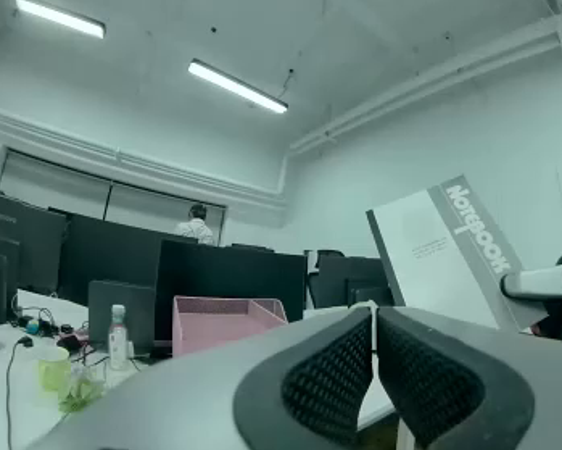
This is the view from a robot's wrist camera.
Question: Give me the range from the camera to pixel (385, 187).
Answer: around 2.5m

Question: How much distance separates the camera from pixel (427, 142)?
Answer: around 2.1m

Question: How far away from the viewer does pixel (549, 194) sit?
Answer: around 1.0m

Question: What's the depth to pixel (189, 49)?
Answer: around 2.6m

